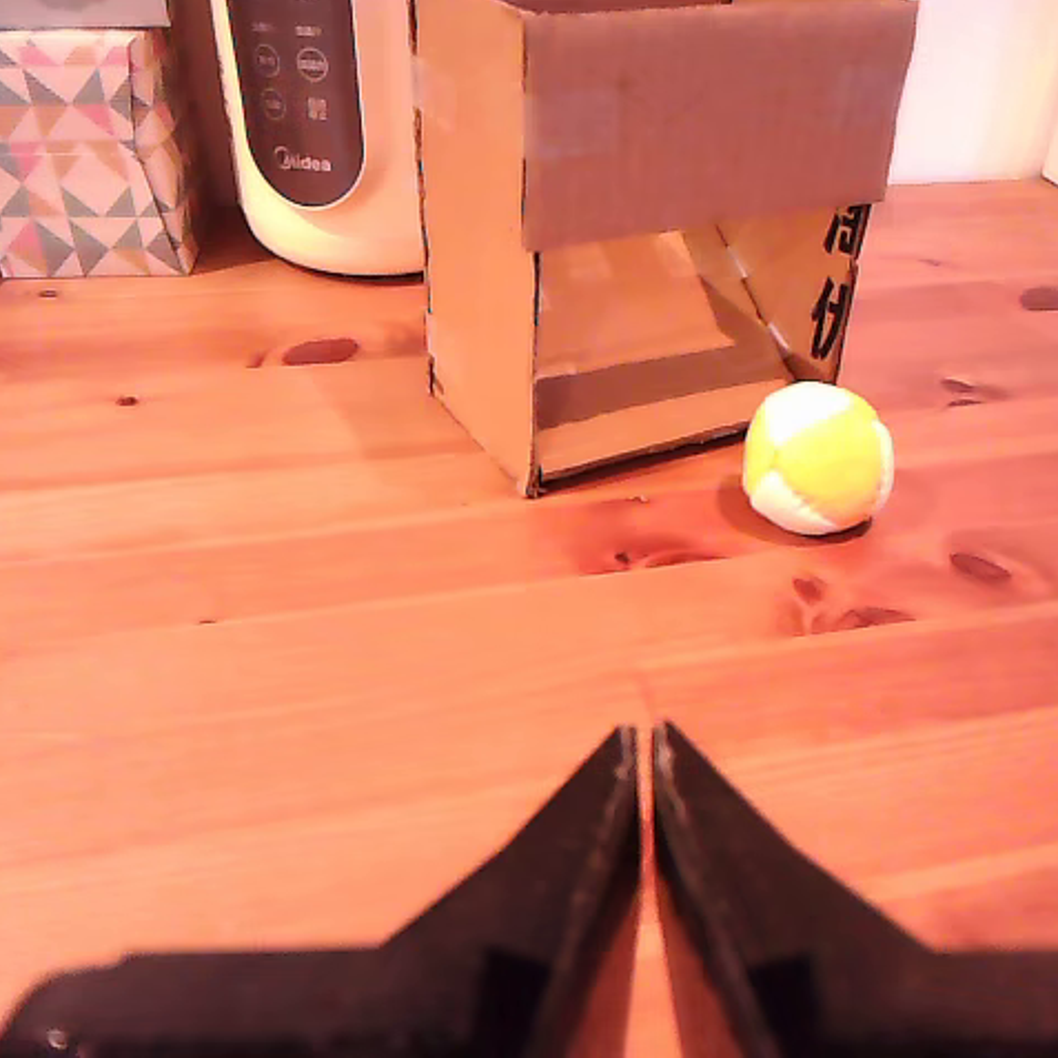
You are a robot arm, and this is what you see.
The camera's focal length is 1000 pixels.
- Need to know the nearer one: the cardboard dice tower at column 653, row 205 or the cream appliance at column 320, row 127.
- the cardboard dice tower
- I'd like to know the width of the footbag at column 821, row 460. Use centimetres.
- 5.5 cm
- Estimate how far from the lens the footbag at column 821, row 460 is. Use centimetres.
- 36.6 cm
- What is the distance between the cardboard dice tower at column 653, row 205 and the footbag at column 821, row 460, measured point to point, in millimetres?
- 111 mm
